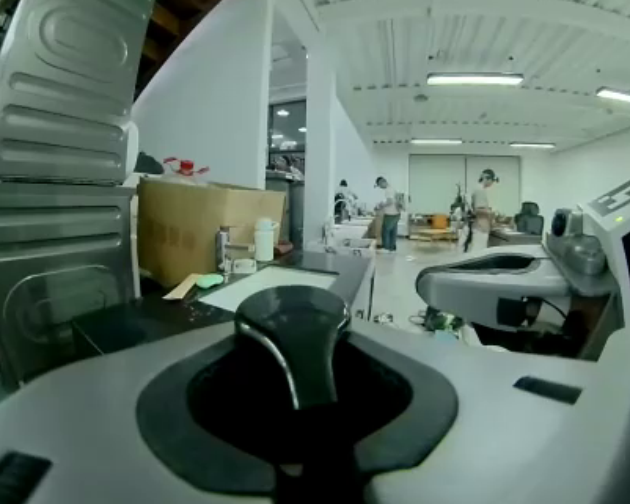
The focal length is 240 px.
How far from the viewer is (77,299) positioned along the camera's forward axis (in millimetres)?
557

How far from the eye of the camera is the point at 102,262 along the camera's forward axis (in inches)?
24.74

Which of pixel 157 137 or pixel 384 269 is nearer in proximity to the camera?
pixel 157 137

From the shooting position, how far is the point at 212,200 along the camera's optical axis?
2.708 ft

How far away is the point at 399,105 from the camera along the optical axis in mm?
3804

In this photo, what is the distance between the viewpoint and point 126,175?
0.65 m

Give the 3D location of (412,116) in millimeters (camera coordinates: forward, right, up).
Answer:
(4293, 2109, 2715)

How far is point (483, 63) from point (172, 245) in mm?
3844

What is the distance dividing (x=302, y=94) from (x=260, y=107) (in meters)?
4.06

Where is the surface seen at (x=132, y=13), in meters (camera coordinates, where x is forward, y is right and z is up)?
(0.424, -0.645, 0.832)

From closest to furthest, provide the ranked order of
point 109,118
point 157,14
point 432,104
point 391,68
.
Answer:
1. point 109,118
2. point 157,14
3. point 391,68
4. point 432,104

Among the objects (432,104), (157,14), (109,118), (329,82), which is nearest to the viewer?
(109,118)

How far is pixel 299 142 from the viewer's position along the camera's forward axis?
16.073 ft

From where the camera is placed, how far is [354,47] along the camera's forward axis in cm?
218.6

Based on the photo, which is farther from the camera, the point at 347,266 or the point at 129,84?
the point at 347,266

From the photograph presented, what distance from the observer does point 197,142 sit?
1463 mm

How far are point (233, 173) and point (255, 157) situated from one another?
0.19m

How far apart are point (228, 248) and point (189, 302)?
251 mm

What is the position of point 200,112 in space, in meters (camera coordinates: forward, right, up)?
(1.411, -0.837, 1.010)

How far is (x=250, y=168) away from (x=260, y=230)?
1.979ft

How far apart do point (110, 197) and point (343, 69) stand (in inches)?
129.38

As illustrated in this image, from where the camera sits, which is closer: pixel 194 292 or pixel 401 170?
pixel 194 292

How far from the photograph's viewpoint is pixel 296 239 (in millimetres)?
2302
